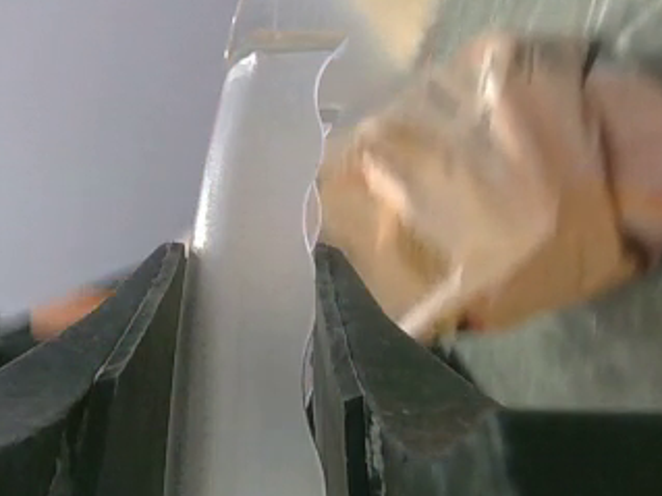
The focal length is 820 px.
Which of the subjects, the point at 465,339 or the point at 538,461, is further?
the point at 465,339

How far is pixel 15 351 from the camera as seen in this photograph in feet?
1.256

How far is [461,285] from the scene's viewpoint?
0.327 m

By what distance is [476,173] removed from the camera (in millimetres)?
341

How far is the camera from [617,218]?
0.356 metres

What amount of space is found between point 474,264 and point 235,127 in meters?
0.193

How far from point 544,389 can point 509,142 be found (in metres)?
0.219

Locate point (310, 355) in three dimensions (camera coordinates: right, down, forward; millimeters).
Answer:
(-4, 17, 135)

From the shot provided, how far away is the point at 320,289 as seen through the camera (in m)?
0.123

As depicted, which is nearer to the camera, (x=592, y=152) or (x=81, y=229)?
(x=592, y=152)

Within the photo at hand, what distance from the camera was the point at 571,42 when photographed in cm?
37.1

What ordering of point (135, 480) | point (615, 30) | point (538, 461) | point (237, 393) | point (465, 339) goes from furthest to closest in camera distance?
point (465, 339) > point (615, 30) > point (237, 393) > point (135, 480) > point (538, 461)

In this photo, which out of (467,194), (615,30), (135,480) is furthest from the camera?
(615,30)

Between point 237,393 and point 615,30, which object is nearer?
point 237,393

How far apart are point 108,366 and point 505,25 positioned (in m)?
0.518

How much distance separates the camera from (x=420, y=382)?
8.8 cm

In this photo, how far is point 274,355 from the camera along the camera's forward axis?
134 mm

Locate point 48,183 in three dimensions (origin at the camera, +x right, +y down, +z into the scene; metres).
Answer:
(-0.293, -0.067, 0.829)

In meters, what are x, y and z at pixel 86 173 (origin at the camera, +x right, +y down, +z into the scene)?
(-0.255, -0.078, 0.832)

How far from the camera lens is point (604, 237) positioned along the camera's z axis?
35.5 cm

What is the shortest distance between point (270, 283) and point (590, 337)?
0.352 m

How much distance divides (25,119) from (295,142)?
72.6 cm
